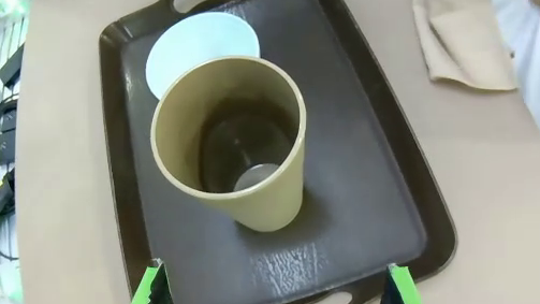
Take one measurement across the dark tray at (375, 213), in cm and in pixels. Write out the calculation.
Real size ≈ 29.0 cm
Edge pixels: (118, 222), (389, 87)
Size in the image = √((389 − 118)² + (222 − 87)²) = 303 px
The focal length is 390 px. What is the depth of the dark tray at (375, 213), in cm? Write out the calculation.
Depth = focal length × real size ÷ size in the image = 390 × 29.0 ÷ 303 = 37.3 cm
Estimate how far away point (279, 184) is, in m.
0.21
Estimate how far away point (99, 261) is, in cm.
36.8
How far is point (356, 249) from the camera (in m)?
0.33
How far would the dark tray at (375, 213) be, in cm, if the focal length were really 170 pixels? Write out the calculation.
Depth = focal length × real size ÷ size in the image = 170 × 29.0 ÷ 303 = 16.3 cm
